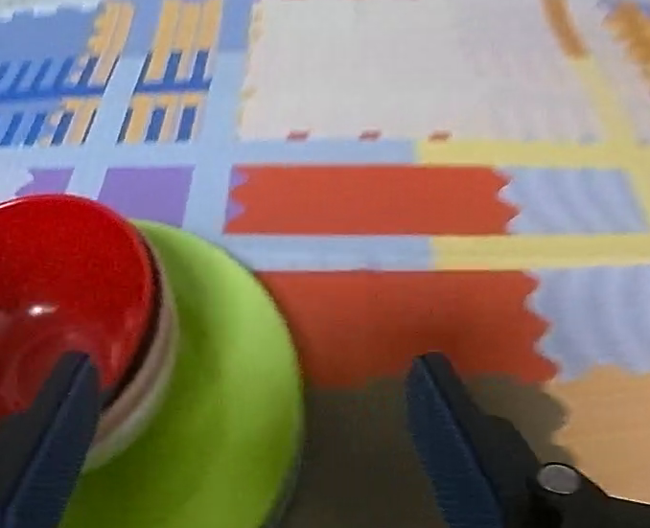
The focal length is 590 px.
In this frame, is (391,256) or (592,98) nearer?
(391,256)

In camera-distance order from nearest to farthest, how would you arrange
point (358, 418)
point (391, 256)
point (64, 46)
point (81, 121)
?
point (358, 418), point (391, 256), point (81, 121), point (64, 46)

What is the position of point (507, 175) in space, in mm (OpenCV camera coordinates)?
(117, -54, 361)

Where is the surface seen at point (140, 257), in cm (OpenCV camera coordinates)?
(-6.8, -0.2, 21.2)

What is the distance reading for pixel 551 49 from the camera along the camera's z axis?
1.471ft

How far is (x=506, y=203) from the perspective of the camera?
0.347m

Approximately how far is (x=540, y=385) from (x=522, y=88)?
24.0 cm

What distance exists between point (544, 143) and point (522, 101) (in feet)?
0.150

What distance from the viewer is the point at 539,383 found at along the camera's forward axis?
10.86 inches

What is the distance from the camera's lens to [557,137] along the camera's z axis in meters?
0.383

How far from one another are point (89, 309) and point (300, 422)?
0.337ft

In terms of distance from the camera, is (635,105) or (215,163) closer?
(215,163)

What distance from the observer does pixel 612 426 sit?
0.853ft

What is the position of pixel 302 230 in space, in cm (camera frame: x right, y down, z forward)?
(-1.3, -1.9, 33.4)

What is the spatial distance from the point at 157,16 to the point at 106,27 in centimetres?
4.7

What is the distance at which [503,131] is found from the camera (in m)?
0.387

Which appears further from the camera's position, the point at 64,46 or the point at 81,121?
the point at 64,46

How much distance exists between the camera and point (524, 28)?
46.4 centimetres

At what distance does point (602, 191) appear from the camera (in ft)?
1.162

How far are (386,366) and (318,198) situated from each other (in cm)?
11.4

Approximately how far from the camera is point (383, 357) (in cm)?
28.5

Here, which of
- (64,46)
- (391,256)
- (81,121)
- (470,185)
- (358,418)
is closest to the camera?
(358,418)

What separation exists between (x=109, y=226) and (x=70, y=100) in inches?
9.49
